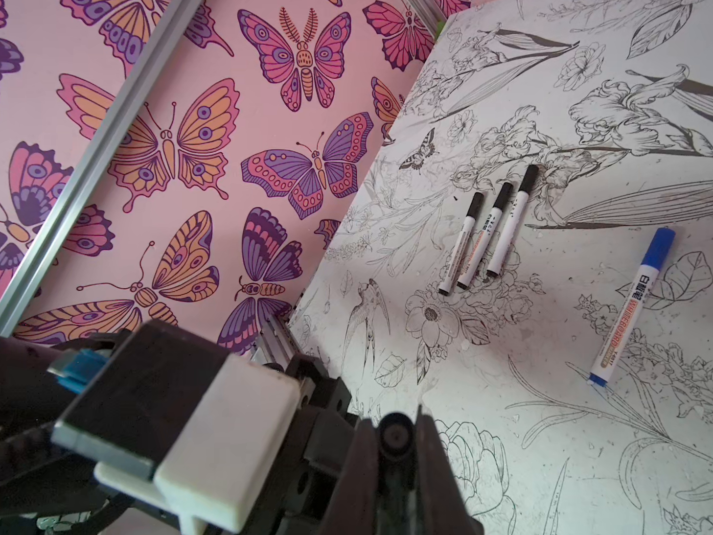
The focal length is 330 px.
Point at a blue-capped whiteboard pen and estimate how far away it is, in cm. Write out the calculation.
Position in the image: (655, 257)
Opposite edges: (596, 383), (668, 228)
Size in the image = √((668 − 596)² + (383 − 228)²) = 171 px
Actual size ≈ 13.7 cm
Distance = focal length × actual size / size in the image = 330 × 13.7 / 171 = 26.4 cm
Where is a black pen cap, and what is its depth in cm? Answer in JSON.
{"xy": [508, 187], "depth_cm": 41.1}
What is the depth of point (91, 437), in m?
0.072
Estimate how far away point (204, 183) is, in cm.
60.0
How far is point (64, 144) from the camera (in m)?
0.492
